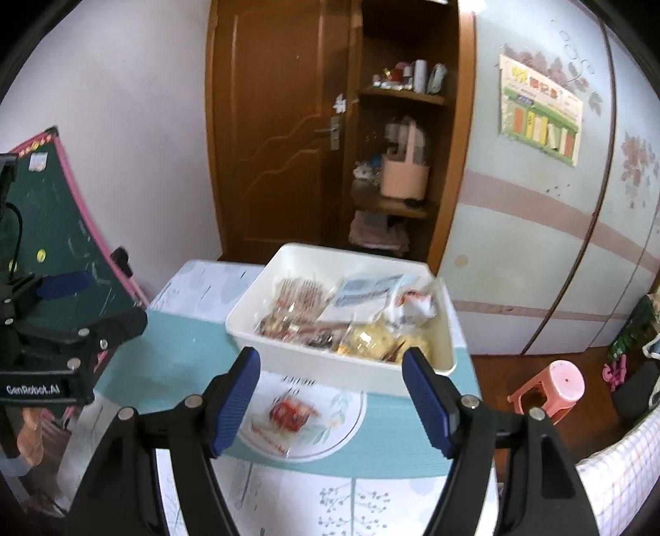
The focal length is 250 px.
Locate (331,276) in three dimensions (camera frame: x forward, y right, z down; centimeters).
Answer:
(51.8, 0.1, -1.5)

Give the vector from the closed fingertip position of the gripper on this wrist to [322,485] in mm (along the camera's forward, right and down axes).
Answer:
(102, -11, 204)

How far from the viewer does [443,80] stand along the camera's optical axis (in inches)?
22.09

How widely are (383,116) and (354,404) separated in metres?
1.305

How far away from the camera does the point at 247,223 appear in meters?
1.596

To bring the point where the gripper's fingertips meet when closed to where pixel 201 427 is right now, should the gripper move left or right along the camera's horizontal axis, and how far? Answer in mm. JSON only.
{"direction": "left", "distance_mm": 43}

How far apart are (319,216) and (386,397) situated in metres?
1.316

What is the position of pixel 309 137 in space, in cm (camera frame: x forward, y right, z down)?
(122.2, -11.4, -81.0)

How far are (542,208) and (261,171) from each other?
1.453 m

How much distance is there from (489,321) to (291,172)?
132.8 centimetres

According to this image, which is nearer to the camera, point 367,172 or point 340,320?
point 340,320

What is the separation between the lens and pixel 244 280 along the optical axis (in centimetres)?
54.7

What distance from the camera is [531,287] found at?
87.0 cm

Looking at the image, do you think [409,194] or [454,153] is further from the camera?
[409,194]

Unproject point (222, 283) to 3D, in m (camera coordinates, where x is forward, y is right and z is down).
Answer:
(0.535, -0.243, -0.001)

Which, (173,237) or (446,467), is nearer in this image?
(446,467)

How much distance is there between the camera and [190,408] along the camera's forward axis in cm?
6.8

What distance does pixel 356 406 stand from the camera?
0.323 m

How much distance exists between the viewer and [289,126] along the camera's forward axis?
119.6cm

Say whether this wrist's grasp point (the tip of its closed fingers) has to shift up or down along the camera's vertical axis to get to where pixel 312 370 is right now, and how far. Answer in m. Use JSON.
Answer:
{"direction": "down", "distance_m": 0.080}

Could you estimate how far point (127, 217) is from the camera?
2.661 ft

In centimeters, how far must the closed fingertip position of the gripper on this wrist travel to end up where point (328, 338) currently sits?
25.0

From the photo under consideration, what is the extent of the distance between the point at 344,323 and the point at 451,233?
62.0cm

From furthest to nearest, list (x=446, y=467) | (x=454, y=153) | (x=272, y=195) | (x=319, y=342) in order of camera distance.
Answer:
(x=272, y=195)
(x=454, y=153)
(x=319, y=342)
(x=446, y=467)

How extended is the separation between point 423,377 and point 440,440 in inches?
1.09

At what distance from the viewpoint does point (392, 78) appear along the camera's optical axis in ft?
2.709

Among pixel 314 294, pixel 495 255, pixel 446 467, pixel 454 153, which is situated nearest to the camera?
pixel 446 467
